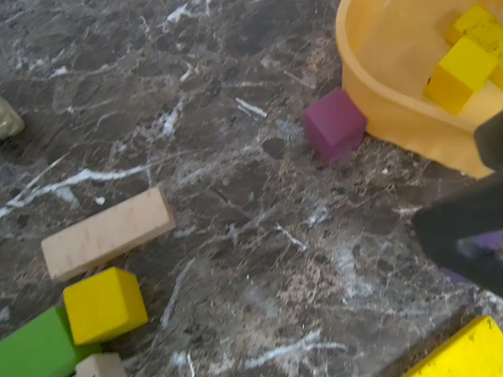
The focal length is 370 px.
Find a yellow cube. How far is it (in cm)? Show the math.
Location: (102, 301)
Opposite edges: (95, 275), (113, 337)
Apparent span = sqrt((113 - 95)^2 + (337 - 275)^2) = 65 px
Real span ≈ 3.3 cm
Distance from the camera = focal length * real span / apparent span = 370 * 3.3 / 65 = 18.8 cm
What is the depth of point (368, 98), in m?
0.22
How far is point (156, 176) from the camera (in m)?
0.26
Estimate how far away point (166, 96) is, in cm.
27.4
